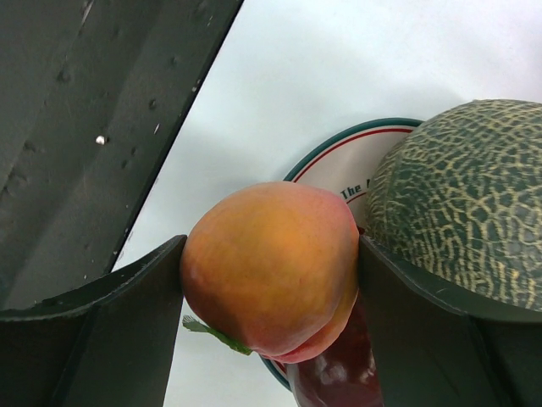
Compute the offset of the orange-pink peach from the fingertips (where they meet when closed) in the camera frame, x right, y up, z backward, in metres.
(0.000, 0.000, 0.052)
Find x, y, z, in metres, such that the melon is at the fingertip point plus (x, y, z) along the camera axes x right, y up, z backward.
(0.077, 0.019, 0.019)
